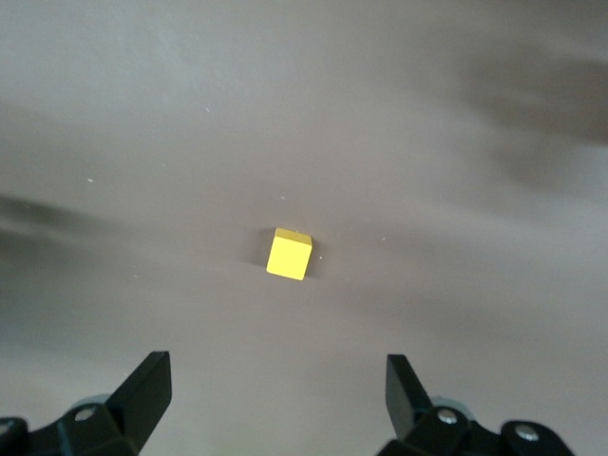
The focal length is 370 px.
What's the distance to the spot at (144,258) from the camera position? Round it. 53 cm
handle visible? no
Do you see a yellow block anywhere? yes
